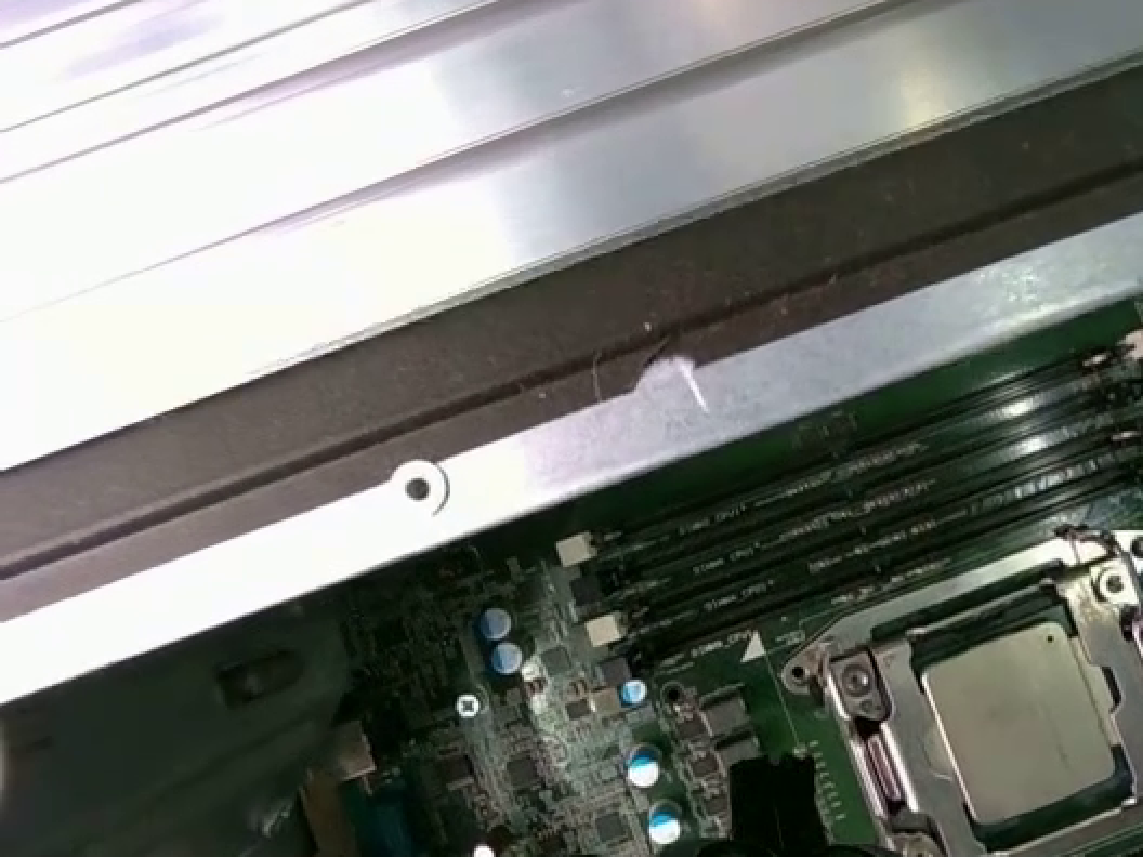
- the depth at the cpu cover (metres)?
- approximately 0.214 m
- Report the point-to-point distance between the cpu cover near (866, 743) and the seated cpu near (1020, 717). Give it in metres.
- approximately 0.038 m
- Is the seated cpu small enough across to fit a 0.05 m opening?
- yep
